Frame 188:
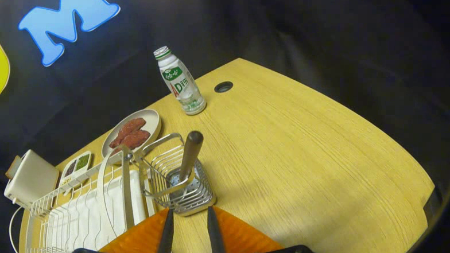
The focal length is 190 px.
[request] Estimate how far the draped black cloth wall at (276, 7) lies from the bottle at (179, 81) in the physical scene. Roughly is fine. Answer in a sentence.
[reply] distance from the bottle at (179, 81) to the draped black cloth wall at (276, 7) is roughly 551 mm
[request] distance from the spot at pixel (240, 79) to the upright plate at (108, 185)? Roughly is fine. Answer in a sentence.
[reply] The estimated distance from the upright plate at (108, 185) to the spot at pixel (240, 79) is 463 mm.
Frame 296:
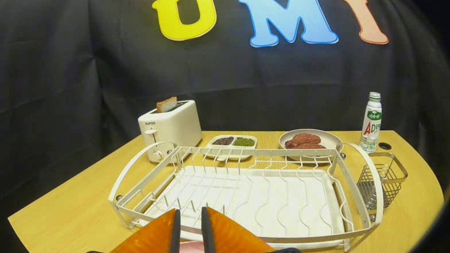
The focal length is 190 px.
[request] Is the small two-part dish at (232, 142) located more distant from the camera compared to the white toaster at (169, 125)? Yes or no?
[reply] yes
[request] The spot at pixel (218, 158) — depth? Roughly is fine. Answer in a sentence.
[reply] The spot at pixel (218, 158) has a depth from the camera of 514 mm.
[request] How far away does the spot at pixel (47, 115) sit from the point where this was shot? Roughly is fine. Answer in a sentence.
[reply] The photo places the spot at pixel (47, 115) at a depth of 570 mm.
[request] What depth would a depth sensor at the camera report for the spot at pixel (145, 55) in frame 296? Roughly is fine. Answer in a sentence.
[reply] The spot at pixel (145, 55) in frame 296 is at a depth of 769 mm.
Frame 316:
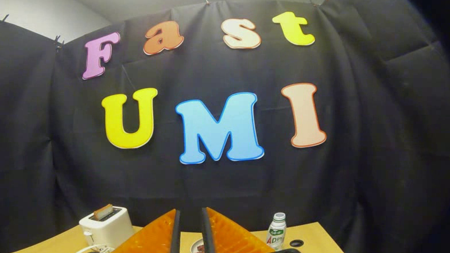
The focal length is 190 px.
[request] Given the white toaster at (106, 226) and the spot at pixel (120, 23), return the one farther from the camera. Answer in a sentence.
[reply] Ranking the white toaster at (106, 226) and the spot at pixel (120, 23) by depth, the farther comes out as the spot at pixel (120, 23).
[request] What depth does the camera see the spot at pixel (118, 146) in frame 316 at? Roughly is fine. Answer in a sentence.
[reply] The range from the camera to the spot at pixel (118, 146) in frame 316 is 770 mm.
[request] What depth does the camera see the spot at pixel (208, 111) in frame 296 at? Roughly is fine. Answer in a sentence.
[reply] The estimated depth of the spot at pixel (208, 111) in frame 296 from the camera is 793 mm.
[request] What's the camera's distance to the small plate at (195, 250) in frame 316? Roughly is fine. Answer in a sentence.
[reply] The small plate at (195, 250) in frame 316 appears at a camera distance of 521 mm.
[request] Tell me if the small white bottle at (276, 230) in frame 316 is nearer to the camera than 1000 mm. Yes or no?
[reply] yes
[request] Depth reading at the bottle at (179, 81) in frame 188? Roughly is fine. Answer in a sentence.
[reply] The depth of the bottle at (179, 81) in frame 188 is 387 mm.
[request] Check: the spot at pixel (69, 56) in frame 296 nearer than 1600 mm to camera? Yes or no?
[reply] yes
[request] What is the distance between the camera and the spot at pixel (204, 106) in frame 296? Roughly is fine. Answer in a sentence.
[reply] The range from the camera to the spot at pixel (204, 106) in frame 296 is 790 mm.
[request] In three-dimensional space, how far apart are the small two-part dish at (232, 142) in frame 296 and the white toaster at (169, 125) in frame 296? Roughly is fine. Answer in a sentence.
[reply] The estimated distance from the white toaster at (169, 125) in frame 296 to the small two-part dish at (232, 142) in frame 296 is 227 mm.
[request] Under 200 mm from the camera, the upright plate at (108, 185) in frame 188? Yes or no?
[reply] no
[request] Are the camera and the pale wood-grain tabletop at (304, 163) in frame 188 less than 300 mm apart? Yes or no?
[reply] yes
